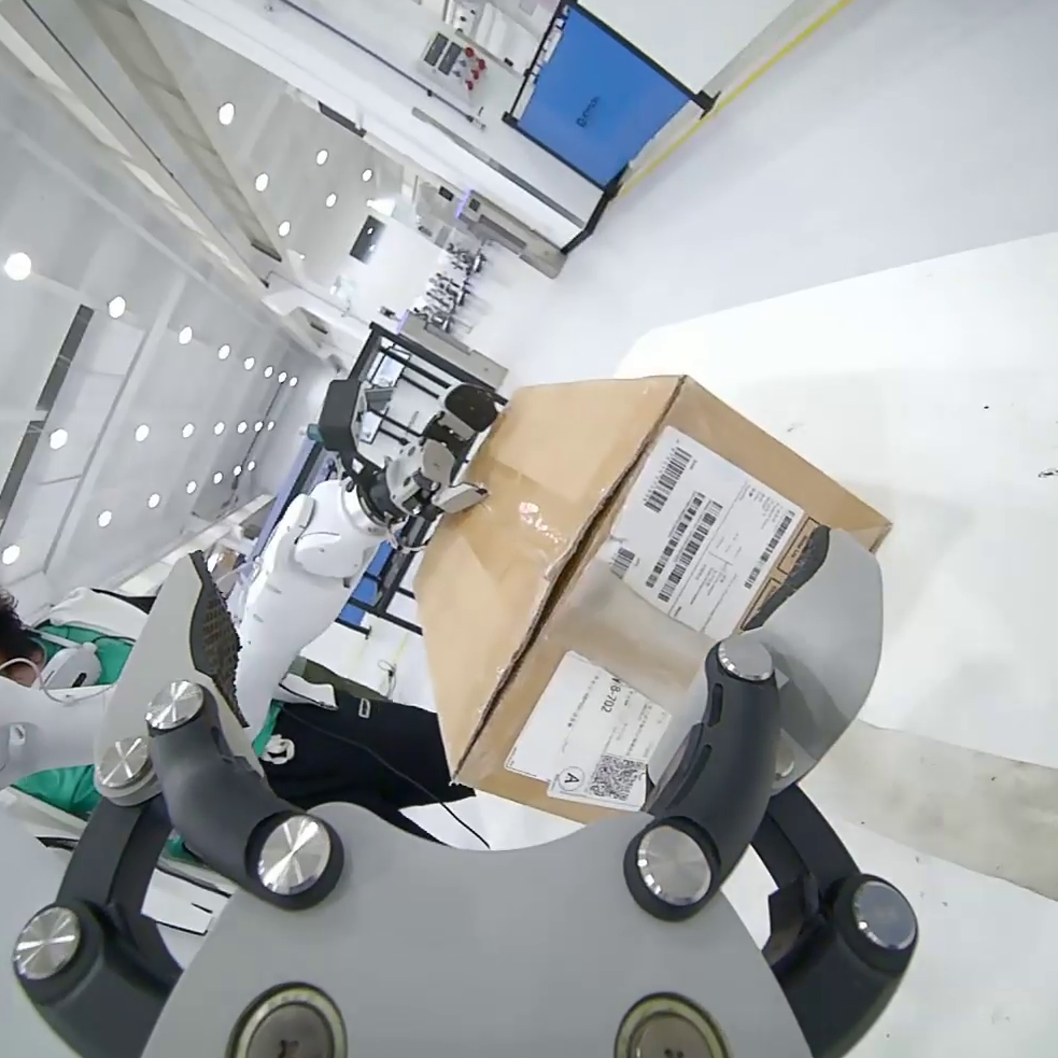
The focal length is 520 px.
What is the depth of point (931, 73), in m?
1.376
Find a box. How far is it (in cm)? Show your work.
Pixel: (638, 521)
Opposite edges: (470, 785), (737, 413)
Span in the image = √((737 - 470)² + (785 - 413)²) = 458 px
Real span ≈ 23.8 cm
Distance from the camera = focal length · real span / span in the image = 520 · 23.8 / 458 = 27.0 cm
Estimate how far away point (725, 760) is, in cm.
6.6
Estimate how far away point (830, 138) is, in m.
1.760
